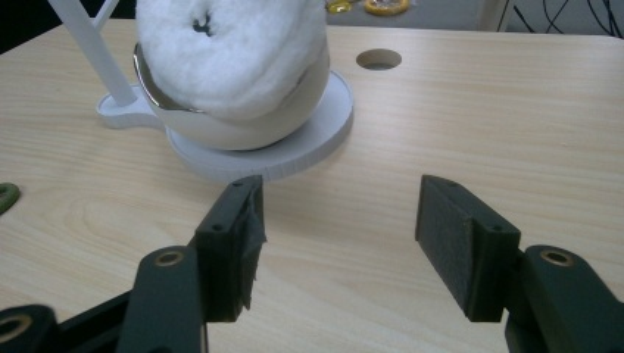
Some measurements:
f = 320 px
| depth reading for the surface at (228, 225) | 7.2 cm |
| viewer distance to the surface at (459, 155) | 24.4 cm |
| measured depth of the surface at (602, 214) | 19.9 cm |
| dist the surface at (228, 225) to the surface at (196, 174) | 20.2 cm |
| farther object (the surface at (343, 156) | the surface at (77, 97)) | The surface at (77, 97) |
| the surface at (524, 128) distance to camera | 25.7 cm |
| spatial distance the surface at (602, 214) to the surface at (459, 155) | 9.2 cm |
